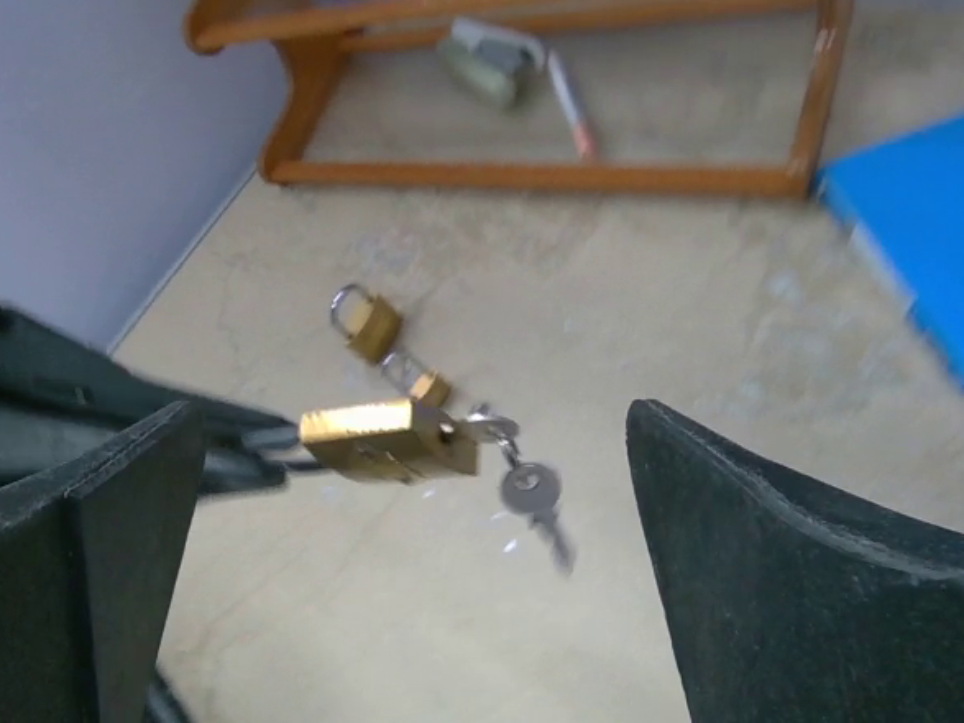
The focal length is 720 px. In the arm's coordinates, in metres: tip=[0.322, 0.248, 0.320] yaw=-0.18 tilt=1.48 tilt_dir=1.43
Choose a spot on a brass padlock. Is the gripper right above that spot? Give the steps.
Brass padlock: at (381, 442)
Going straight down, the gripper lands at: (452, 445)
Error right in the image ~ -0.015 m
Error up in the image ~ 0.001 m
Image right, in the arm's axes = (cos(yaw), sin(yaw)) = (cos(-0.18), sin(-0.18)) = (0.984, -0.179)
Image up, in the arm's axes = (-sin(yaw), cos(yaw)) = (0.179, 0.984)
Move = error right * image right + error up * image up = -0.015 * (0.984, -0.179) + 0.001 * (0.179, 0.984) = (-0.015, 0.004) m
New position = tip + move = (0.322, 0.248) + (-0.015, 0.004) = (0.307, 0.252) m
Length of the move = sqrt((-0.015)**2 + 0.004**2) = 0.016 m
Lined up (within 0.02 m)? 0.016 < 0.02, so yes
